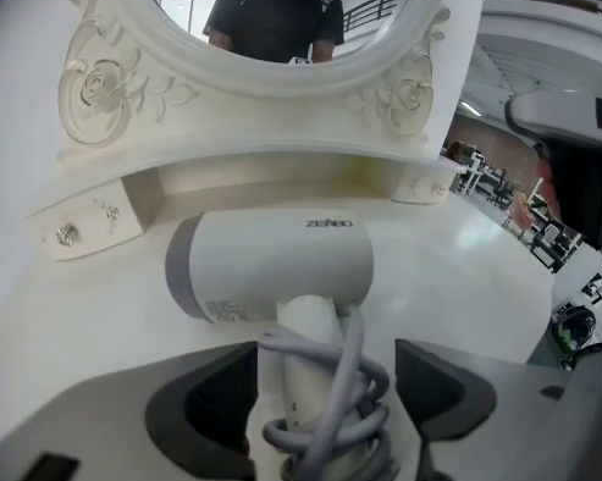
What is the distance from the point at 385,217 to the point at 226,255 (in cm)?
24.5

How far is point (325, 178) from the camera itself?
36.6 cm

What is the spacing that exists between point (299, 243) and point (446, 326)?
0.521ft

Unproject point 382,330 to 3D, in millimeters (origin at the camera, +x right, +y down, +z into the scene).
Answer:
(66, 74, 131)

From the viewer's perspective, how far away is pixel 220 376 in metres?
0.067

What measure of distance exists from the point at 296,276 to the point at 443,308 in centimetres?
16.1

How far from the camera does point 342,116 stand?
0.949 feet

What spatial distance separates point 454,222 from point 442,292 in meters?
0.201

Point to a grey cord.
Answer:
(352, 413)

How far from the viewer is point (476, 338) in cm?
11.2

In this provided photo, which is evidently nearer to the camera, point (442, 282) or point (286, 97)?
point (442, 282)

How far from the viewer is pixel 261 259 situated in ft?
0.292

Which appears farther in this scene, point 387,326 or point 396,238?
point 396,238

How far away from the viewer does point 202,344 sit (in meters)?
0.124

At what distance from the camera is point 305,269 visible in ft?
0.297

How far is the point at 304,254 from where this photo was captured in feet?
0.296

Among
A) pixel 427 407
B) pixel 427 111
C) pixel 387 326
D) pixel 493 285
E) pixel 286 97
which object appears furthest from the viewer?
pixel 427 111

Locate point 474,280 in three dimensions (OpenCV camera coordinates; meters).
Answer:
(0.217, 0.048, 0.168)

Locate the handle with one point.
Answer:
(308, 319)
